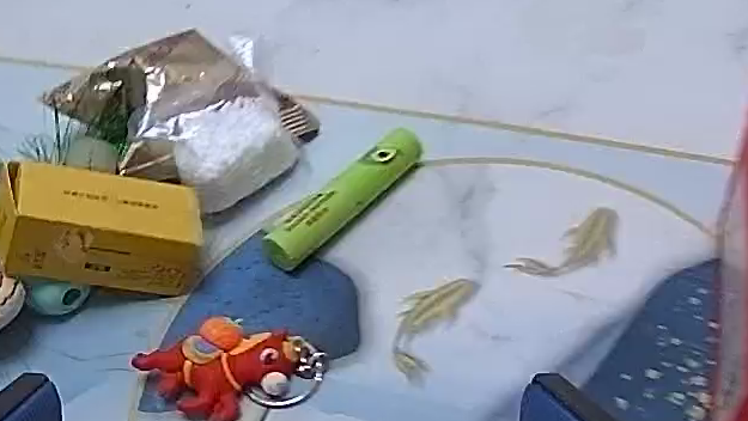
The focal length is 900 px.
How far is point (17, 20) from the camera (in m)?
0.51
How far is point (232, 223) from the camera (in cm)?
37.2
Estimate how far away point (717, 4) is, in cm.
44.4
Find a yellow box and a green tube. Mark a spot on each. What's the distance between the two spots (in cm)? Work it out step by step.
Yellow box: pixel (58, 221), depth ≈ 31.0 cm
Green tube: pixel (357, 189), depth ≈ 35.8 cm
Offset across the image ≈ 10.9 cm
Depth offset = 35.8 − 31.0 = 4.8 cm
Total distance = √(offset across the image² + depth offset²) = √(10.9² + 4.8²) = 11.9 cm
